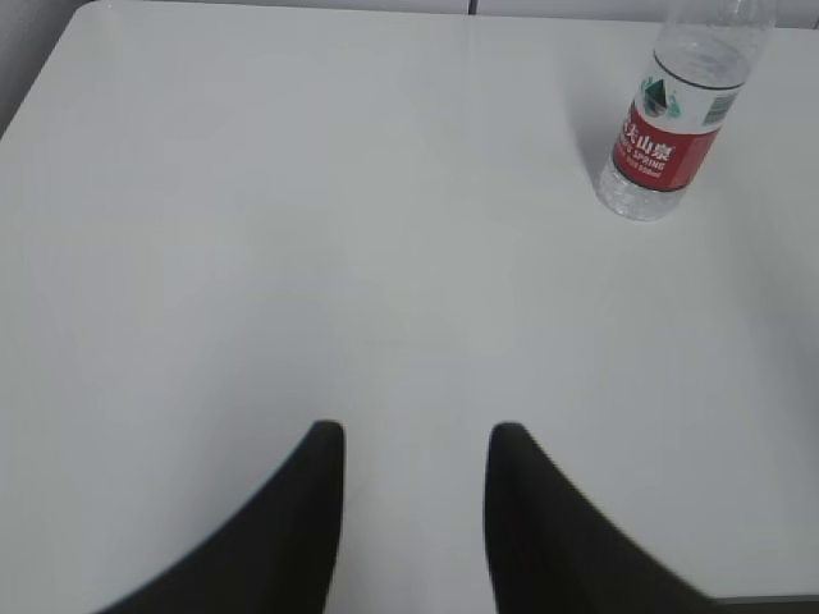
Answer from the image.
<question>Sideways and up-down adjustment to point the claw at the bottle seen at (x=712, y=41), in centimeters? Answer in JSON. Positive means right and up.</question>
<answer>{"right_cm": 17.2, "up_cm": 7.3}</answer>
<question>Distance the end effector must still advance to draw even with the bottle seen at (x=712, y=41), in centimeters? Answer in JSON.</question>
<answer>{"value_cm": 29.8}</answer>
